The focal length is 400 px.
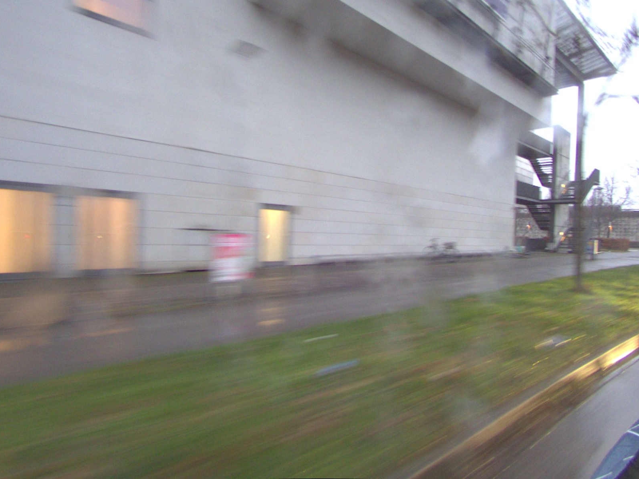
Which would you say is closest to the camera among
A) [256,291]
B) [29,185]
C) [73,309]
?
[73,309]

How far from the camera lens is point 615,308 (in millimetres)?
7053

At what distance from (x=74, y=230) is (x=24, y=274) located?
1392mm

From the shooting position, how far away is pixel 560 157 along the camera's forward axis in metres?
33.7

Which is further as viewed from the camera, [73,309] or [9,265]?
[9,265]

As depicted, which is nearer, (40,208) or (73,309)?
(73,309)

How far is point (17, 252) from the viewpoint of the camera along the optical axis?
9.12 metres

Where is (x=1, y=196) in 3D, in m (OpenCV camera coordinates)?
(-7.11, -0.93, 8.91)

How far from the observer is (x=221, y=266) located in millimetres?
7305

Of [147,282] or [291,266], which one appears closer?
[147,282]

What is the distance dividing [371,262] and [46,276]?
1102cm

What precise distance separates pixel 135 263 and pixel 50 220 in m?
2.19

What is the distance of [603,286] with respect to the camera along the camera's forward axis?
10.0 metres

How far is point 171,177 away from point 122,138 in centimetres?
158

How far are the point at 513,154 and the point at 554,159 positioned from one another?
9.58m

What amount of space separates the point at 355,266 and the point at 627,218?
3218 inches

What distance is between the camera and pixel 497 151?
25394mm

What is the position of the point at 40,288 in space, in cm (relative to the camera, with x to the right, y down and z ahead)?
(-573, 98, 819)

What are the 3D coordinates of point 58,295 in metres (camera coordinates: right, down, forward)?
(-4.89, 1.01, 7.49)

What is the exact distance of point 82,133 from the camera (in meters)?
9.86

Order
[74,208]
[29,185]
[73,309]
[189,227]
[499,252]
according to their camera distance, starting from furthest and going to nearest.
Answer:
1. [499,252]
2. [189,227]
3. [74,208]
4. [29,185]
5. [73,309]

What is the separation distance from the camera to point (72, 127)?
31.9 feet

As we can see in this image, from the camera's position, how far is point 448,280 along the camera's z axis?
11.5 meters
